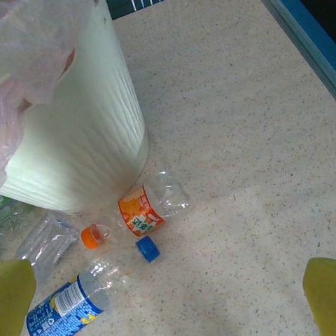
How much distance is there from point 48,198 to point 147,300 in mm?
181

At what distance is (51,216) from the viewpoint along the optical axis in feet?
1.22

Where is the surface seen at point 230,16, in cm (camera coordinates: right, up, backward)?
(12.0, 29.1, -52.6)

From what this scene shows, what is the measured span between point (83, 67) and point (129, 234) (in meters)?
0.23

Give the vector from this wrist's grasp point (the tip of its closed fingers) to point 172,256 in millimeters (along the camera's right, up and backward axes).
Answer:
(6, -84, -277)

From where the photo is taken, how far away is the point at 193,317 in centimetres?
33.7

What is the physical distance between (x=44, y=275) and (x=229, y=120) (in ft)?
1.17

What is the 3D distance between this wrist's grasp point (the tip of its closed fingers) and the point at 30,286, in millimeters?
47

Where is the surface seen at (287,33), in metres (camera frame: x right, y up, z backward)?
(0.224, 0.253, -0.516)

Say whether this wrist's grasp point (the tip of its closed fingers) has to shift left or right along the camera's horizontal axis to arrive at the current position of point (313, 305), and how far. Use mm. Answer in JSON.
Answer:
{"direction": "right", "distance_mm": 48}

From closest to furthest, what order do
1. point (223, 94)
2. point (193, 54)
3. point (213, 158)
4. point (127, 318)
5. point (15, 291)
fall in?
point (15, 291)
point (127, 318)
point (213, 158)
point (223, 94)
point (193, 54)

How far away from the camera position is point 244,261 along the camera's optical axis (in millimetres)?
352

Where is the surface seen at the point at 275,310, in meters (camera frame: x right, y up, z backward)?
(0.128, -0.171, -0.325)

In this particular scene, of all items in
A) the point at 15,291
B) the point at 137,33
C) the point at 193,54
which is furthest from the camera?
the point at 137,33

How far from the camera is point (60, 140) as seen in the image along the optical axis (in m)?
0.23

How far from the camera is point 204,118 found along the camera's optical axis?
447mm

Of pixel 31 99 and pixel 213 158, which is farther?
pixel 213 158

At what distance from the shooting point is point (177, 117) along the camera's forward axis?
1.497 feet

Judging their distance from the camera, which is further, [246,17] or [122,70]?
[246,17]

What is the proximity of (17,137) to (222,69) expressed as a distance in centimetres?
38.4

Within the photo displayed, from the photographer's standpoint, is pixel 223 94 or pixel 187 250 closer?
pixel 187 250

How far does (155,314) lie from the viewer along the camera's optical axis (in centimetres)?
34.5

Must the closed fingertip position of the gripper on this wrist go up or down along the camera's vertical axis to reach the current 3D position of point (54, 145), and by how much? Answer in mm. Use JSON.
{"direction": "up", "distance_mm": 54}

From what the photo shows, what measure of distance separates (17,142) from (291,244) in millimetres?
331

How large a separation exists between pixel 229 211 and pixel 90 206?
0.637ft

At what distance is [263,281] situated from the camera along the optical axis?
339mm

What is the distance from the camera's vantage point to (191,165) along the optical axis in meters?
0.42
